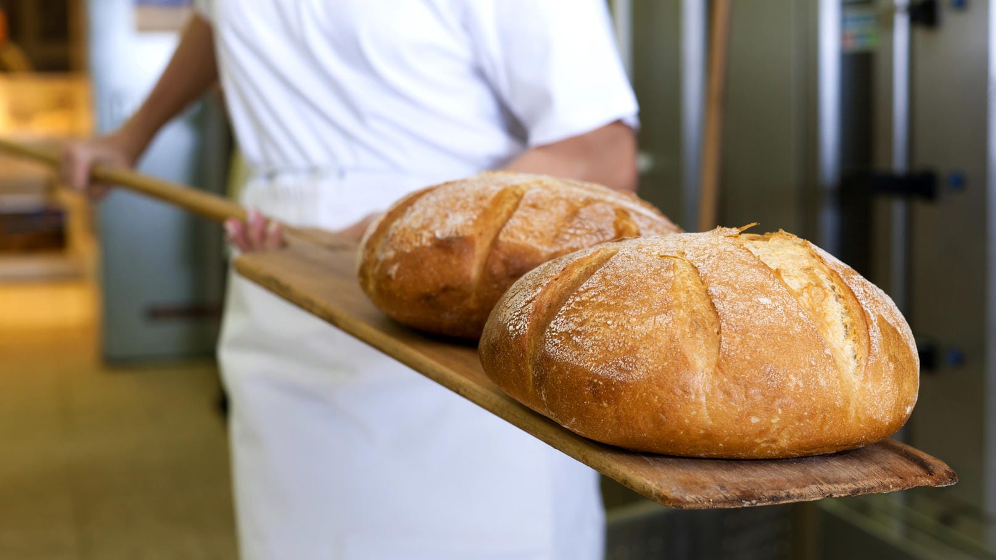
The camera sees the wooden peel blade @ (x=628, y=469) at a depth of 72 cm.
The surface at (x=544, y=162) is at a depth of 104 cm.
The 3D distance between the surface at (x=719, y=330) and the wooden peel blade @ (x=628, y=469) comes to 8 cm.
The camera depth at the surface at (x=719, y=330) is 74 cm.
From where the picture was taken, the surface at (x=827, y=295) is about 76 cm away.
From the viewpoint of this photo, the surface at (x=776, y=432) is 73 cm away.
